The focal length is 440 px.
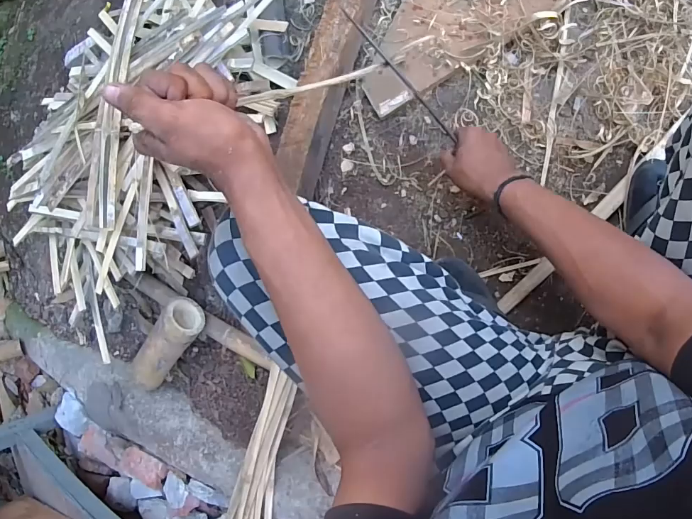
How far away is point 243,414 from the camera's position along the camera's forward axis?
80.5 cm

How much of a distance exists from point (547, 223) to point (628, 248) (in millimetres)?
91

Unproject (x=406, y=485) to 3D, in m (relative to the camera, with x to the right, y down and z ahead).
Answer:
(0.043, 0.182, 0.316)

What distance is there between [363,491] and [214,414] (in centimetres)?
61.4

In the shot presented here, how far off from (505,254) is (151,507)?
3.326 feet

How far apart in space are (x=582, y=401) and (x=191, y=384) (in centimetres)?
80.8

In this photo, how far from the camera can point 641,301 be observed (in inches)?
11.33

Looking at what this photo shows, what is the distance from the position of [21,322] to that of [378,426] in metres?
1.342

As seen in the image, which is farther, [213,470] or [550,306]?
[213,470]

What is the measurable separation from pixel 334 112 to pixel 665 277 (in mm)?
566

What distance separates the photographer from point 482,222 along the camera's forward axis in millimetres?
641

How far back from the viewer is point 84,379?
95.7 centimetres

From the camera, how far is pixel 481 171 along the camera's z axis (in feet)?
1.572

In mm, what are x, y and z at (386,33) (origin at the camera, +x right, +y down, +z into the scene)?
(58, -372, 651)

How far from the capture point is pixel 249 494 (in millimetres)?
715

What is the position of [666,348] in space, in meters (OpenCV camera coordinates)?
(0.237, 0.070, 0.258)

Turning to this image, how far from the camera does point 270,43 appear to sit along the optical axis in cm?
73.3

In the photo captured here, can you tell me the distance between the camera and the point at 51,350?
1.035 meters

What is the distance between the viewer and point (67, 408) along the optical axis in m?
0.939
